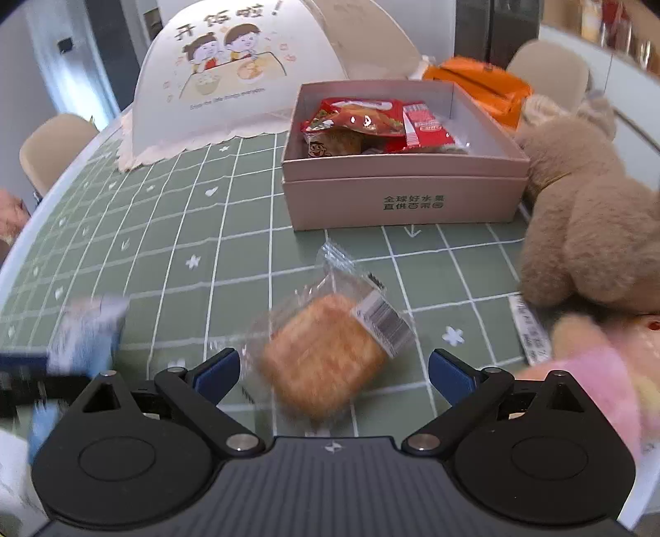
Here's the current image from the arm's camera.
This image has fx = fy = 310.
[INFO] estimated depth of the point at x=67, y=285: 25.1 cm.
[INFO] estimated depth of the point at x=289, y=373: 14.6 cm.
[INFO] estimated depth of the point at x=262, y=188: 29.7 cm.
[INFO] estimated depth of the point at x=154, y=283: 23.7 cm.
